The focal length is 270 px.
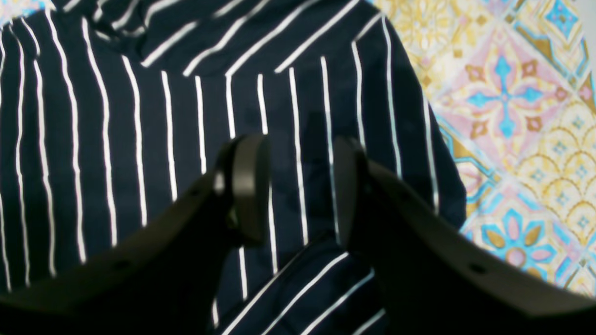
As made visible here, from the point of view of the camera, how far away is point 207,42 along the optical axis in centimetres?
22.2

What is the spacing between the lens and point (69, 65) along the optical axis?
223mm

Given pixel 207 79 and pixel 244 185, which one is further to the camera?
pixel 207 79

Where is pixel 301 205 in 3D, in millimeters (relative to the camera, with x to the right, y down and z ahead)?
(3, 31, 218)

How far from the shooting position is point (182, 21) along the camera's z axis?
8.68 inches

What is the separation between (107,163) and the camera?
22.1 centimetres

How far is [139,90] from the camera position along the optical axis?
222mm

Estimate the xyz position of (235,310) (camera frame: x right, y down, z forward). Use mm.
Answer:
(-52, 118, 218)

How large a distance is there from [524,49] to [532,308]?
26.3 centimetres

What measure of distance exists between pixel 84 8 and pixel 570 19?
40.8cm

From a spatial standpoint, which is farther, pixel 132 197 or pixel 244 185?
pixel 132 197

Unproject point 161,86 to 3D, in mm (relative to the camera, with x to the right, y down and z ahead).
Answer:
(-113, -67, 222)

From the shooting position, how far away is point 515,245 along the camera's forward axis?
0.716ft

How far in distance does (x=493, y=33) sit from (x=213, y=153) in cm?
25.2

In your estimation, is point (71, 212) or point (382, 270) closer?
point (382, 270)

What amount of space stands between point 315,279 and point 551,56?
269mm

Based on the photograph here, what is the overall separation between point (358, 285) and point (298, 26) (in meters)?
0.217

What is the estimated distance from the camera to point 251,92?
8.70 inches

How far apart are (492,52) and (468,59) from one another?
0.021 m

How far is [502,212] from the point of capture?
219 millimetres

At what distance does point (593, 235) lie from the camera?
218 mm
